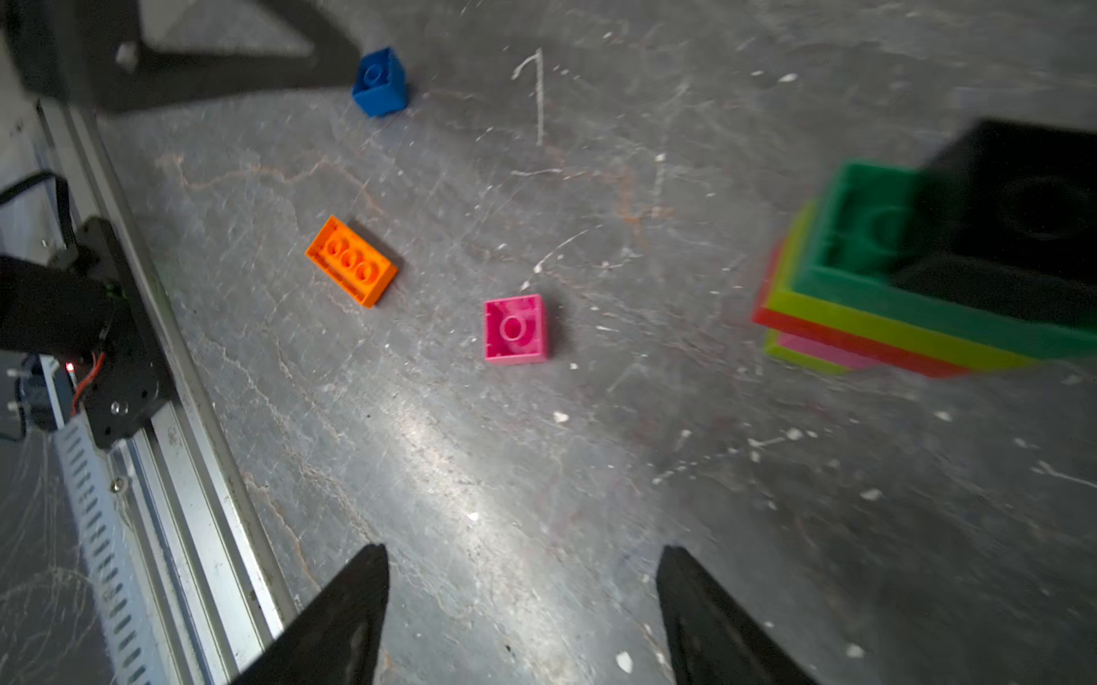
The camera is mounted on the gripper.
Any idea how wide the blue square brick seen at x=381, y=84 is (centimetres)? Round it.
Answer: Approx. 4 centimetres
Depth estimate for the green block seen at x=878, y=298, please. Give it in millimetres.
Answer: Approx. 104 millimetres
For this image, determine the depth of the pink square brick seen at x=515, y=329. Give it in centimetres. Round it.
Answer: Approx. 21 centimetres
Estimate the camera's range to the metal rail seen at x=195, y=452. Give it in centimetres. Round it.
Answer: Approx. 27 centimetres
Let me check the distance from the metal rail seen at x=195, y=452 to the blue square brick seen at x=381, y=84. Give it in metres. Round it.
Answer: Approx. 0.28 metres
